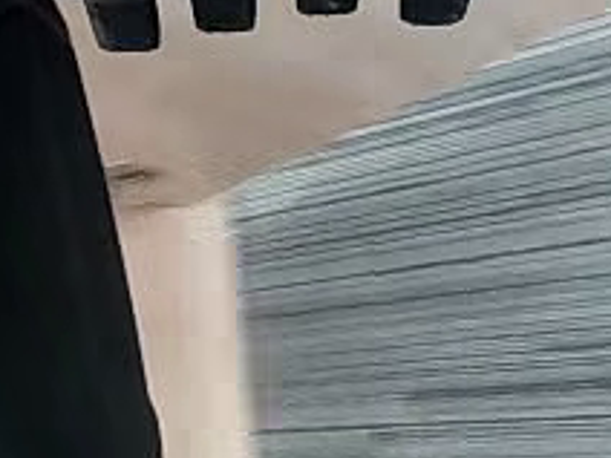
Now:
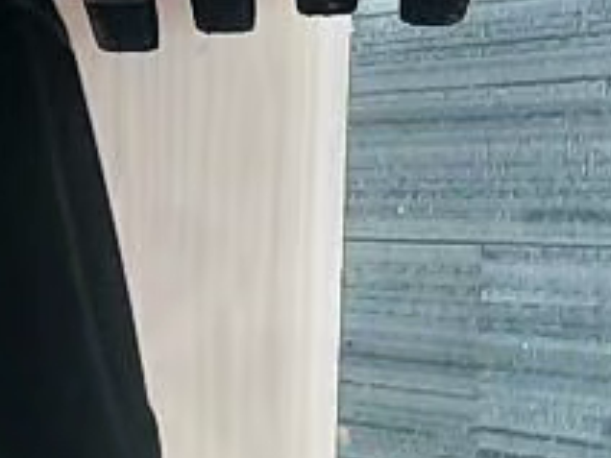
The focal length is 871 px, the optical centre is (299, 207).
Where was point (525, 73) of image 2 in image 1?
[392, 261]
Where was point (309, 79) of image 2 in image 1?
[198, 285]
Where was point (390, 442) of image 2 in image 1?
out of view
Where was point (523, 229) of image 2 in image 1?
[408, 409]
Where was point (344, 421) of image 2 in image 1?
out of view
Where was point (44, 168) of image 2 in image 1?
on the gripper
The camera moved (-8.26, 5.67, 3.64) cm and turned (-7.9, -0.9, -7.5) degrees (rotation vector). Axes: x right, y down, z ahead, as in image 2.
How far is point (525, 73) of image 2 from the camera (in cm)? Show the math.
Same point in image 1: (392, 261)
Lens distortion: small
With the camera's turn undone = (392, 261) rotated by (7.9, 0.9, 7.5) degrees = (406, 154)
Disparity in x = 406 - 525 = -119 px
Pixels from centre = 406 - 299 = 107 px
Depth = (focal length * move right - pixels from centre * move ahead) / disparity = (871 * (-8.26) - 107 * 3.64) / (-119) = (-7194.46 - 389.48) / (-119) = -7583.94 / (-119) = 63.7 cm
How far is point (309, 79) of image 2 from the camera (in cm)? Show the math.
Same point in image 1: (198, 285)
Lens distortion: small
With the camera's turn undone = (198, 285) rotated by (7.9, 0.9, 7.5) degrees = (211, 152)
Disparity in x = 211 - 309 = -98 px
Pixels from centre = 211 - 299 = -88 px
Depth = (focal length * move right - pixels from centre * move ahead) / disparity = (871 * (-8.26) - (-88) * 3.64) / (-98) = (-7194.46 - (-320.32)) / (-98) = -6874.14 / (-98) = 70.1 cm
